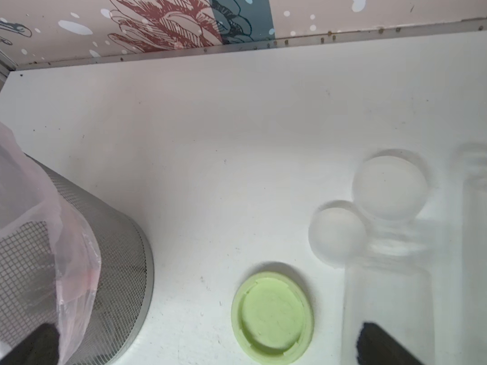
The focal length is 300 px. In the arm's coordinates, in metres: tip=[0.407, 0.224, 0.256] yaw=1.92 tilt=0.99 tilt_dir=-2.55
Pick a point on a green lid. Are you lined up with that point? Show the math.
Green lid: at (271, 310)
Going straight down, the gripper lands at: (291, 338)
Gap right in the image ≈ -0.016 m
Gap up in the image ≈ 0.023 m
Image right, in the arm's axes = (cos(yaw), sin(yaw)) = (cos(1.92), sin(1.92)) = (-0.342, 0.940)
Image up, in the arm's axes = (-sin(yaw), cos(yaw)) = (-0.940, -0.342)
Move = gap right × image right + gap up × image up = -0.016 × (-0.342, 0.940) + 0.023 × (-0.940, -0.342) = (-0.016, -0.023) m
Goal = tip + move = (0.407, 0.224) + (-0.016, -0.023) = (0.391, 0.201) m
Length of the move = √((-0.016)² + (-0.023)²) = 0.028 m
Lined up (within 0.02 m)? 0.028 ≥ 0.02, so no
